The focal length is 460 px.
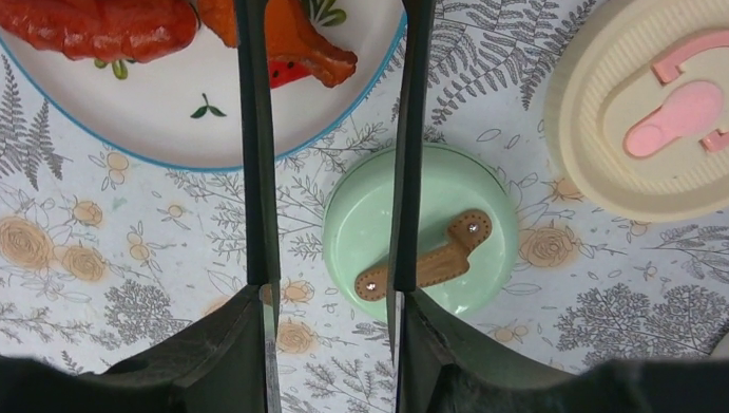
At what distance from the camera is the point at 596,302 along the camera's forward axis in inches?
11.18

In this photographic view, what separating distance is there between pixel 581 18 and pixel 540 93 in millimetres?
36

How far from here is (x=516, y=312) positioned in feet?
0.950

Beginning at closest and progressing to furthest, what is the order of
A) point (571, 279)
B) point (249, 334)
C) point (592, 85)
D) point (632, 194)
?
1. point (249, 334)
2. point (592, 85)
3. point (632, 194)
4. point (571, 279)

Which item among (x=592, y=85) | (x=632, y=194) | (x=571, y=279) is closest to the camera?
(x=592, y=85)

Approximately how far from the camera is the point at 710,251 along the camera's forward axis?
10.51 inches

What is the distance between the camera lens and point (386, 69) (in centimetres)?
23.1

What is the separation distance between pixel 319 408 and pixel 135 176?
0.685 feet

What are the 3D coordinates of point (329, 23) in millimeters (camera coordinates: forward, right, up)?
(215, -17, 85)

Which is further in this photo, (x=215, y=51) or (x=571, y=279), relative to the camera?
(x=571, y=279)

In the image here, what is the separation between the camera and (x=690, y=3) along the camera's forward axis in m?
0.201

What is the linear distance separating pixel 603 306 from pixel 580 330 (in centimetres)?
2.1

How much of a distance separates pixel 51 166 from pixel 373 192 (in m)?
0.194

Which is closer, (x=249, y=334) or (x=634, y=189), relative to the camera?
(x=249, y=334)

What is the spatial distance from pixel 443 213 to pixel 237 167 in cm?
10.7

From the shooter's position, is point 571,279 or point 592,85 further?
point 571,279

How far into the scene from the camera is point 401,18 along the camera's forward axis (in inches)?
7.86

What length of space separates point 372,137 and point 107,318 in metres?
0.226

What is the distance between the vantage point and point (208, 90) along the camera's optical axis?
0.230 meters

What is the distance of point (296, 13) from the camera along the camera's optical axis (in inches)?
7.62

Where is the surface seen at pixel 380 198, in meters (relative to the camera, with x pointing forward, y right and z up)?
(0.235, 0.008, 0.004)

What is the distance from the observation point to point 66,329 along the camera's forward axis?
0.312 m

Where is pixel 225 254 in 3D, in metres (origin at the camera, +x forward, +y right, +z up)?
(0.280, -0.088, -0.030)
